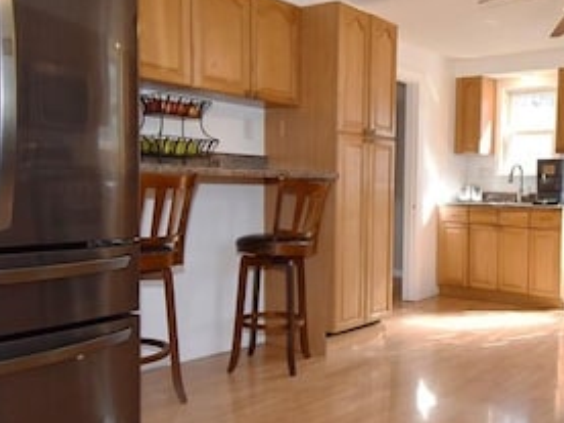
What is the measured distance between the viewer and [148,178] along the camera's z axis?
9.08 feet

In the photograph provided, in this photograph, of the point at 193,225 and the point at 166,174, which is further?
the point at 193,225

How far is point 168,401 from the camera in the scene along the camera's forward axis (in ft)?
9.68

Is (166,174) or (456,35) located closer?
(166,174)

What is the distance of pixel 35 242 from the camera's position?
1.87 metres

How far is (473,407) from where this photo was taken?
2.63 m

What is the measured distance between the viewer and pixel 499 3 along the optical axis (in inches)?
153

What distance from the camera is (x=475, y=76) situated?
18.3 ft

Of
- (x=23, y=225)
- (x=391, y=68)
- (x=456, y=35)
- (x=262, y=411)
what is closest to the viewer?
(x=23, y=225)

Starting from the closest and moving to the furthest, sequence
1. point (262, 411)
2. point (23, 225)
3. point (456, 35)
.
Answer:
point (23, 225)
point (262, 411)
point (456, 35)

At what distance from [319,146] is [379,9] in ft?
4.45

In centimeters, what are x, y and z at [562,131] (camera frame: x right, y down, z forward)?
(252, -73, 497)

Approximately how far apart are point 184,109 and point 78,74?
5.04ft

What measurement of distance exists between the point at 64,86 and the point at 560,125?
4.39 metres

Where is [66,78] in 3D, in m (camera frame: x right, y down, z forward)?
(-0.58, -0.37, 1.91)

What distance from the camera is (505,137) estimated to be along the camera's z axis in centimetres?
566

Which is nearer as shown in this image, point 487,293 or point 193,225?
point 193,225

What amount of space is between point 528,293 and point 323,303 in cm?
221

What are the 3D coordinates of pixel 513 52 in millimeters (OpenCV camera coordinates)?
(2174, -1503, 5301)

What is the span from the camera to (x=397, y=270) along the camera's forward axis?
6103 mm

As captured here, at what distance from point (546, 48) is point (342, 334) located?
3263 millimetres

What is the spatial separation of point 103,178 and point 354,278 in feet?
7.16

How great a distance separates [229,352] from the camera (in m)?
3.79
